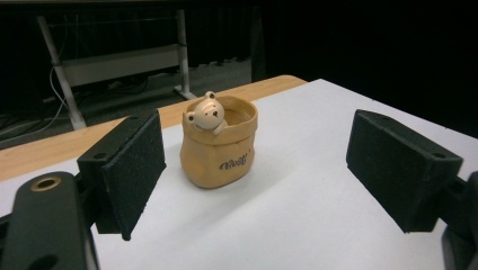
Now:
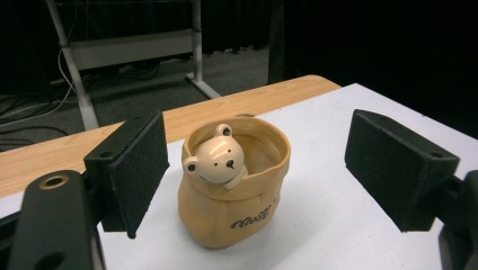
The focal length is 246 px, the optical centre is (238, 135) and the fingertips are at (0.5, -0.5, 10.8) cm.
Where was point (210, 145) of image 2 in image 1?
[202, 104]
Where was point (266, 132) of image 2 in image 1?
[241, 104]
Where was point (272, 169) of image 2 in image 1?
[244, 123]
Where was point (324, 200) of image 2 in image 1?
[290, 158]
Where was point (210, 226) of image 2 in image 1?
[204, 168]
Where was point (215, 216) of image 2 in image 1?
[208, 159]
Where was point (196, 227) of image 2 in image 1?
[194, 171]
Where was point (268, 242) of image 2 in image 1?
[248, 184]
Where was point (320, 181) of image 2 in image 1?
[288, 147]
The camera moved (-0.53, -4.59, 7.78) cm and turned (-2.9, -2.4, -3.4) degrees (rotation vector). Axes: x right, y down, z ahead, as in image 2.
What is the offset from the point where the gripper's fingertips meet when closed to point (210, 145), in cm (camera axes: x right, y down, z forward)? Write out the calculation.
Same point in image 1: (202, 104)
Lens distortion: small
Corrected for the turn = (202, 104) rotated by (2.9, 2.4, 3.4) degrees = (214, 90)
Parallax in y = 90 - 145 = -55 px
Pixels from centre = 90 - 135 = -45 px
Depth = (focal length × move down - pixels from centre × move ahead) / parallax = (246 × (-4.59) - (-45) × 7.78) / (-55) = (-1129.14 - (-350.1)) / (-55) = -779.04 / (-55) = 14.2 cm
Right of the camera = (x - centre x) × depth / focal length = (210 - 238) × 14.2 / 246 = -1.6 cm
Down from the camera = (y - centre y) × depth / focal length = (145 - 135) × 14.2 / 246 = 0.6 cm
Offset = (right, down, depth) - fingertips = (-1.6, 0.6, 14.2) - (0.5, -0.5, 10.8) = (-2.1, 1.1, 3.4) cm
Would the fingertips close on that exact spot? no
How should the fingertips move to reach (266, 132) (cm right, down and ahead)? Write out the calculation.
Same point in image 1: (241, 104)
Lens distortion: small
Corrected for the turn = (241, 104) rotated by (2.9, 2.4, 3.4) degrees = (254, 92)
Parallax in y = 92 - 132 = -40 px
Pixels from centre = 92 - 135 = -43 px
Depth = (focal length × move down - pixels from centre × move ahead) / parallax = (246 × (-4.59) - (-43) × 7.78) / (-40) = (-1129.14 - (-334.54)) / (-40) = -794.6 / (-40) = 19.9 cm
Right of the camera = (x - centre x) × depth / focal length = (266 - 238) × 19.9 / 246 = 2.3 cm
Down from the camera = (y - centre y) × depth / focal length = (132 - 135) × 19.9 / 246 = -0.2 cm
Offset = (right, down, depth) - fingertips = (2.3, -0.2, 19.9) - (0.5, -0.5, 10.8) = (1.8, 0.3, 9.1) cm
Would the fingertips close on that exact spot? no
